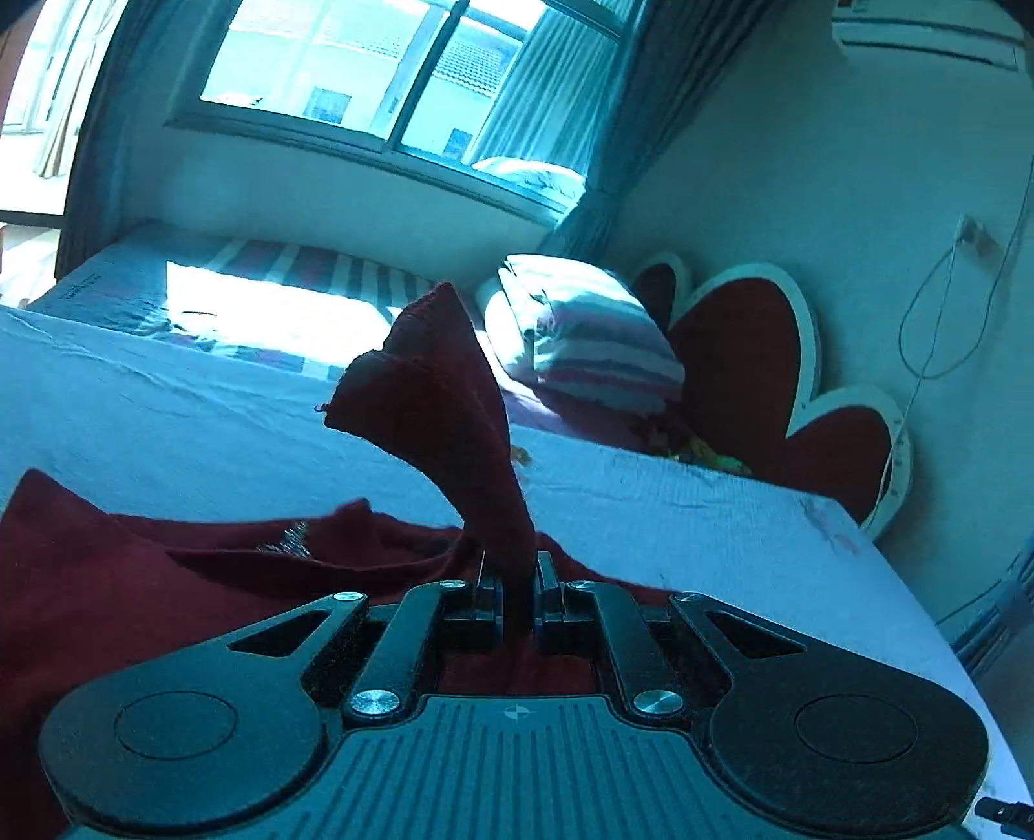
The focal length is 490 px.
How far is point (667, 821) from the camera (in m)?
0.041
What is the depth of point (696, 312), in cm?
153.4
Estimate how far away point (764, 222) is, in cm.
136.3
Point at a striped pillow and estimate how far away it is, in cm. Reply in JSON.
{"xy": [598, 348], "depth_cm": 119.6}
